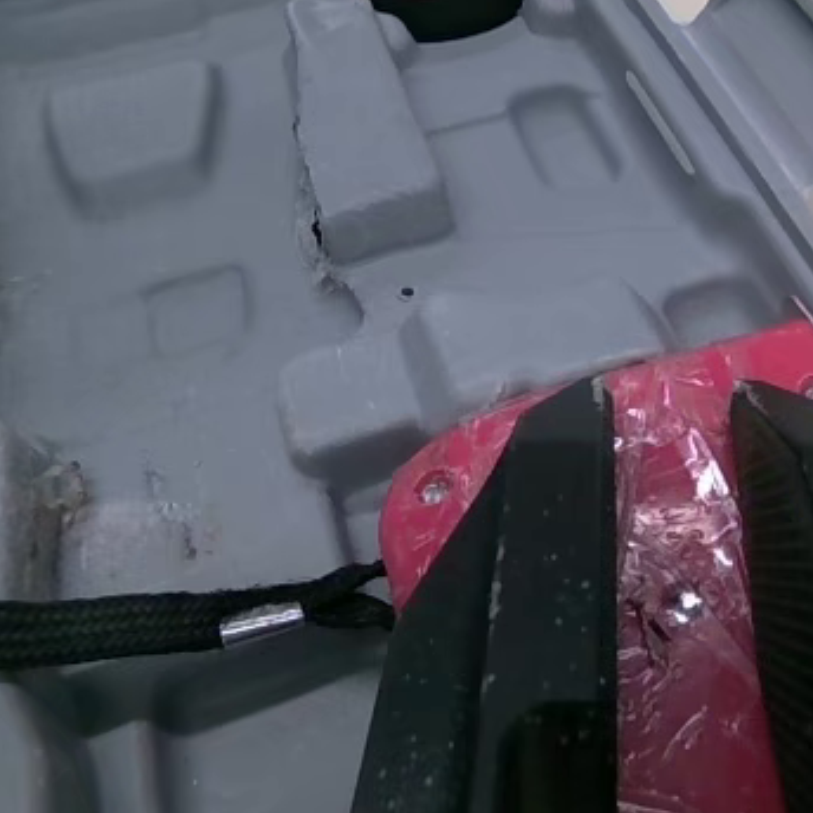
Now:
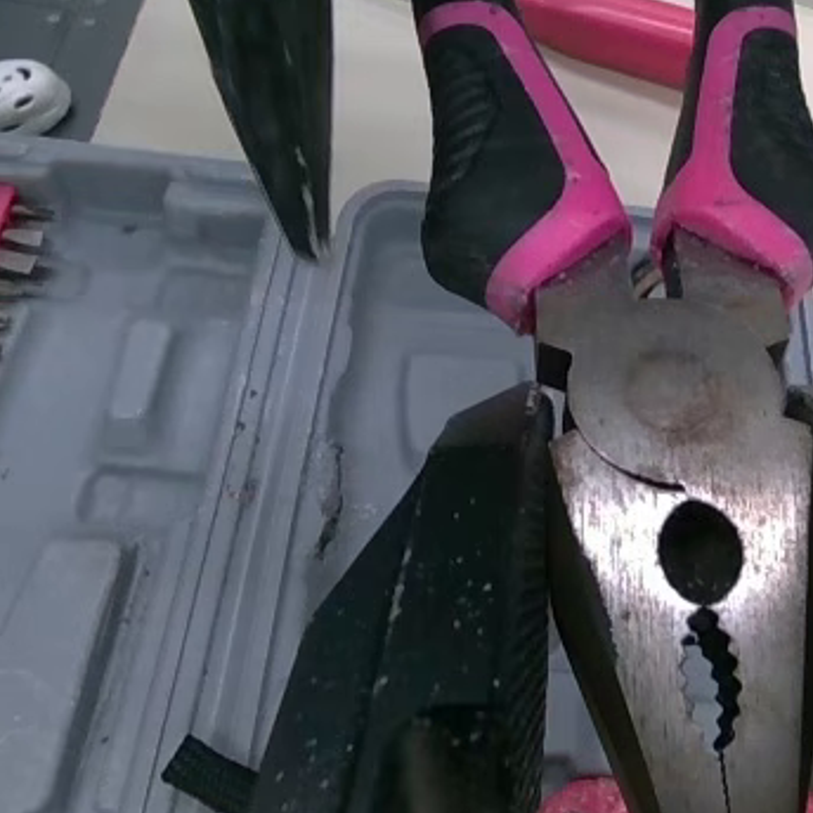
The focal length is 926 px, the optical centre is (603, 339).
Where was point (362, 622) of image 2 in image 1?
on the gripper
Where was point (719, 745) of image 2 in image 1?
moved
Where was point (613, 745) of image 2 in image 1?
on the gripper
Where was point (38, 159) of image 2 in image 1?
out of view
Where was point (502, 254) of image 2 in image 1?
moved
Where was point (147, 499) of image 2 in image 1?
out of view
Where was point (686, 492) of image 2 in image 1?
moved
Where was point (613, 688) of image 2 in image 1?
on the gripper
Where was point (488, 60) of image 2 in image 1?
moved
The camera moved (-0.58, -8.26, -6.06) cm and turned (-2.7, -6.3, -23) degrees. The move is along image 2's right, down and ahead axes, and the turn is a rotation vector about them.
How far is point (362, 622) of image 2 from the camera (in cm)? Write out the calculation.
Same point in image 1: it moves with the camera, so can't triangulate
Depth ≈ 6.3 cm
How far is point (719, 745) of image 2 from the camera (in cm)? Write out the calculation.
Same point in image 1: it moved, so can't triangulate
Depth ≈ 7.4 cm
